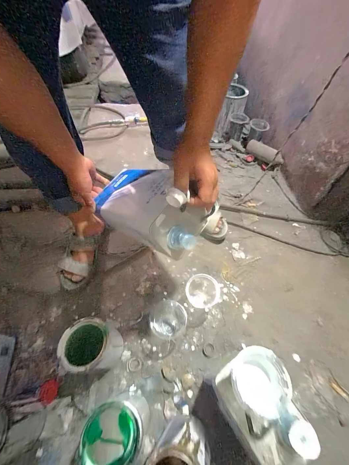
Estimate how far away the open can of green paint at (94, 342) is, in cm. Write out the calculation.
Endpoints: (57, 347), (124, 346)
Physical size ≈ 16.1 cm
Size in pixels = sqrt((124 - 57)^2 + (347 - 346)^2) = 67 px
Focal length ≈ 210 px
Depth = focal length * physical size / size in pixels = 210 * 16.1 / 67 = 50.5 cm
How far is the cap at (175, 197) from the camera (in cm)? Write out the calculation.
Endpoints: (166, 192), (186, 203)
Physical size ≈ 3.6 cm
Size in pixels = sqrt((186 - 166)^2 + (203 - 192)^2) = 23 px
Depth = focal length * physical size / size in pixels = 210 * 3.6 / 23 = 32.9 cm
